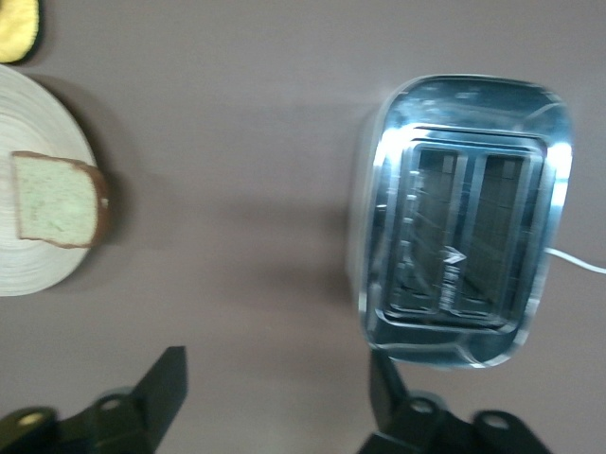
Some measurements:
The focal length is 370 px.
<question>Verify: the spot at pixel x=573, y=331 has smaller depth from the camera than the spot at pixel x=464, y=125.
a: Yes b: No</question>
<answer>b</answer>
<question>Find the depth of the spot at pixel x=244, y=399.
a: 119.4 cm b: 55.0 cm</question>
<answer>b</answer>
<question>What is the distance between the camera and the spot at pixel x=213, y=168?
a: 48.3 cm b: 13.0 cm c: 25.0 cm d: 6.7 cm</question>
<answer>a</answer>
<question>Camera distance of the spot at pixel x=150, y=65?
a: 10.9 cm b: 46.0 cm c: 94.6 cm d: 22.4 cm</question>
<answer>b</answer>
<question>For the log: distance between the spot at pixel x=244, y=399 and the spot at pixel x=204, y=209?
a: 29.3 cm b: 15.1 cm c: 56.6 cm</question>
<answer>a</answer>
